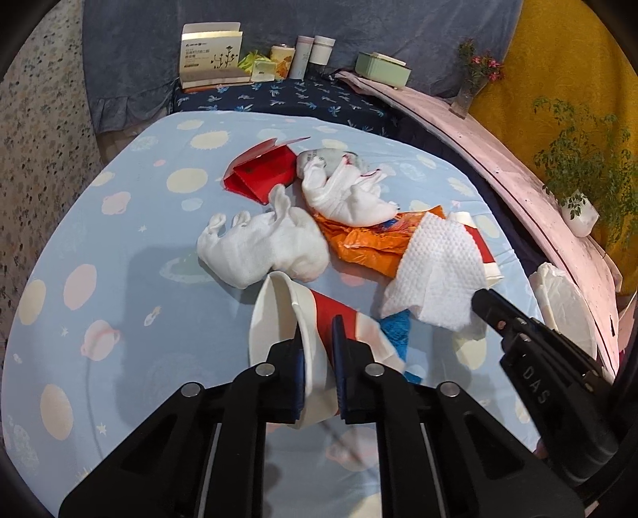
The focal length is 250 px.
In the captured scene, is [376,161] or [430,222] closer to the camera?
[430,222]

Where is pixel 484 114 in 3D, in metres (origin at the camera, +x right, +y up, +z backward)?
(0.870, 0.764, -0.907)

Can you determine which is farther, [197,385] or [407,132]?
[407,132]

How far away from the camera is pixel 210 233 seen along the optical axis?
19.1 cm

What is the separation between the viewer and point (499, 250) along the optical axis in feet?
1.02

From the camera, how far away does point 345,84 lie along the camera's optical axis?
82.3cm

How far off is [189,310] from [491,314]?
21.5 cm

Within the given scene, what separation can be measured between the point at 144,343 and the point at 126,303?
0.04m

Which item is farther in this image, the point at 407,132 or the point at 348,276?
the point at 407,132

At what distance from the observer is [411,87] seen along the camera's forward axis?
3.134ft

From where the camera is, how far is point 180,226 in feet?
0.68

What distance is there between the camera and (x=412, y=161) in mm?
408

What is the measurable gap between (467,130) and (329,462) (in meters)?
1.02

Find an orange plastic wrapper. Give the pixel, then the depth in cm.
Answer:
(367, 239), 21.1 cm

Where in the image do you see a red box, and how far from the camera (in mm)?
[263, 171], 250 mm

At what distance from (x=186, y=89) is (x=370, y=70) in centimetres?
64.7

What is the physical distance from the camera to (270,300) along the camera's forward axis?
14.3 centimetres

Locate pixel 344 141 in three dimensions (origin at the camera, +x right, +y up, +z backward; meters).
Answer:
(0.041, 0.198, -0.381)

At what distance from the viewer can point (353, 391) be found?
0.07 metres
